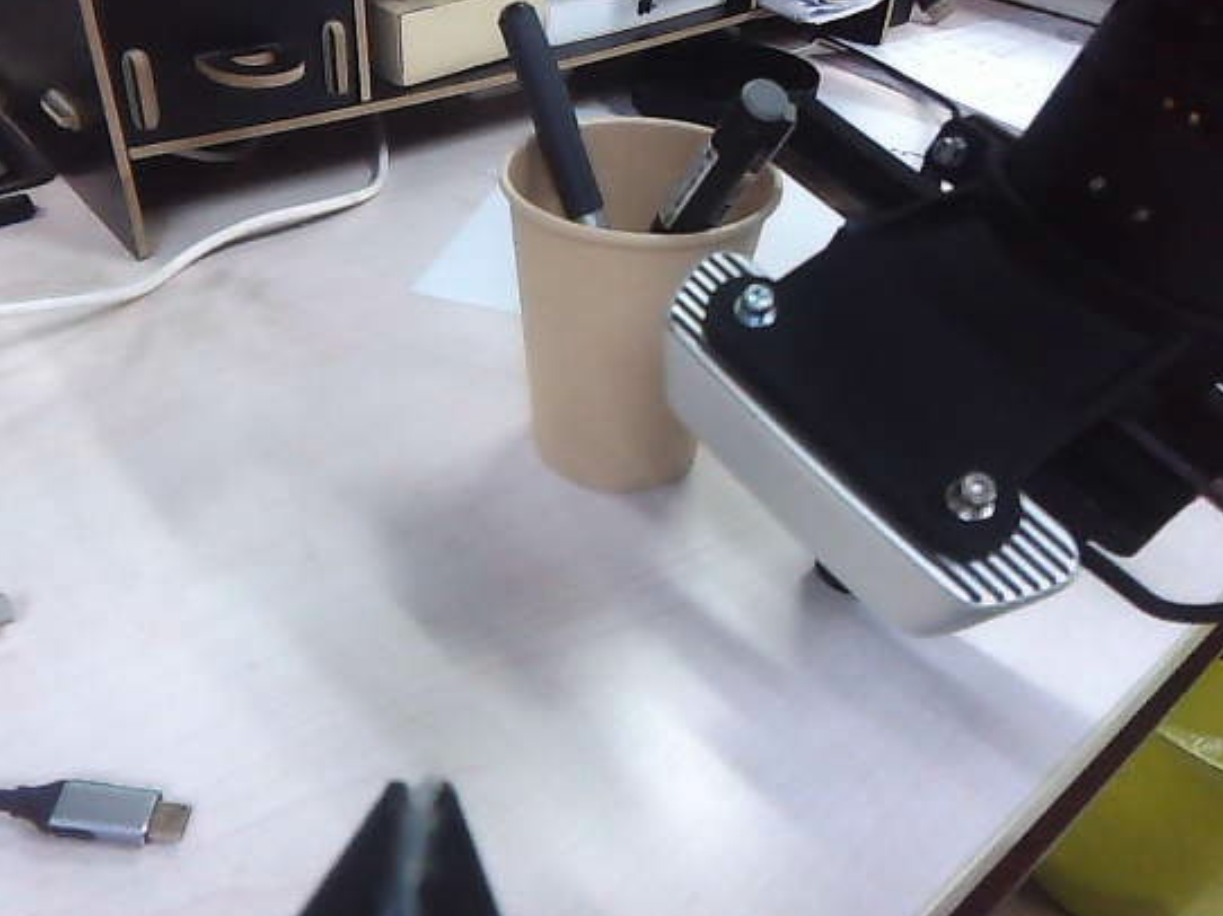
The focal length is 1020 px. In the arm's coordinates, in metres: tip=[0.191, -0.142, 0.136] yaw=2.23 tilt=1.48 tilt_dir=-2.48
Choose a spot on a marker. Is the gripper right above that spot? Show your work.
Marker: at (759, 122)
Where the gripper would land: below the image
Error right in the image ≈ 0.060 m
Error up in the image ≈ 0.169 m
Image right, in the arm's axes = (cos(yaw), sin(yaw)) = (cos(2.23), sin(2.23)) = (-0.612, 0.790)
Image up, in the arm's axes = (-sin(yaw), cos(yaw)) = (-0.790, -0.612)
Move = error right × image right + error up × image up = 0.060 × (-0.612, 0.790) + 0.169 × (-0.790, -0.612) = (-0.170, -0.056) m
Goal = tip + move = (0.191, -0.142) + (-0.170, -0.056) = (0.021, -0.198) m
Length of the move = √((-0.170)² + (-0.056)²) = 0.179 m
Lined up (within 0.02 m)? 0.179 ≥ 0.02, so no
